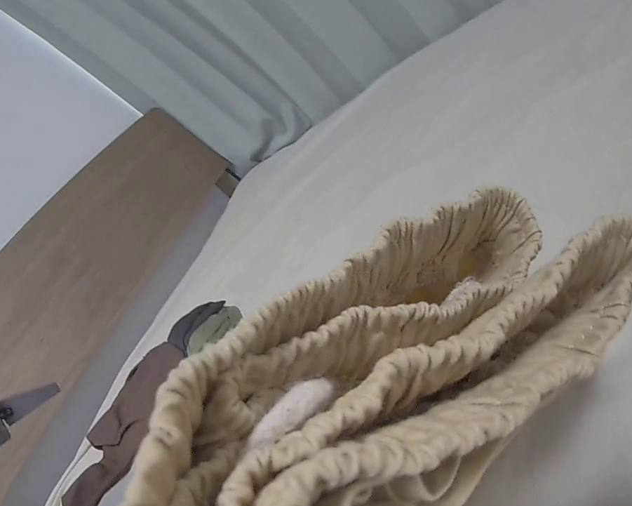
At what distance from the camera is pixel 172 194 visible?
49.09 inches

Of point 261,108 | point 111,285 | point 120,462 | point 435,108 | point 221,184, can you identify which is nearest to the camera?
point 120,462

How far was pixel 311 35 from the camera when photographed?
1080 mm

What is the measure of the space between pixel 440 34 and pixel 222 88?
73.0 centimetres

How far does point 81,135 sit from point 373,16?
1.057 m

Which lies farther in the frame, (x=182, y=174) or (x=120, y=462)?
(x=182, y=174)

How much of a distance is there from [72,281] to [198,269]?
37.7 centimetres

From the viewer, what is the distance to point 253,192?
1155 mm

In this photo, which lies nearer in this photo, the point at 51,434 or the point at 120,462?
the point at 120,462

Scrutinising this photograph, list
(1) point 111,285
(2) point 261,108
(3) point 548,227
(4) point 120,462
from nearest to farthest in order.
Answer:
(3) point 548,227 < (4) point 120,462 < (1) point 111,285 < (2) point 261,108

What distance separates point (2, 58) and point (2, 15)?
28.2cm

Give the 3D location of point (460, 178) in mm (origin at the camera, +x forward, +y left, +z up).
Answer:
(449, -177, 92)

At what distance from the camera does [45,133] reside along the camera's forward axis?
41.22 inches

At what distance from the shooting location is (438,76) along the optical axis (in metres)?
0.769

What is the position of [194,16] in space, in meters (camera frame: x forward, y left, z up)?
(1.087, 0.358, 0.807)

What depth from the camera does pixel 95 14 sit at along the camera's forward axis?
3.471 ft

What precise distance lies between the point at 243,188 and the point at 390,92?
2.034 ft

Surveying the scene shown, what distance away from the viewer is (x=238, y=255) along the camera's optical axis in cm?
83.8

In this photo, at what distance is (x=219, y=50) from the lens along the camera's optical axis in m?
1.164

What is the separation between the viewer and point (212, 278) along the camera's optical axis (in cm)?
83.8

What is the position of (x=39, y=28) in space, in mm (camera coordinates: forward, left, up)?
(1078, 1011, 955)

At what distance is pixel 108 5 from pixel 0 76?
1.565 feet

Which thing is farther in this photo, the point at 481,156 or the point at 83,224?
the point at 83,224
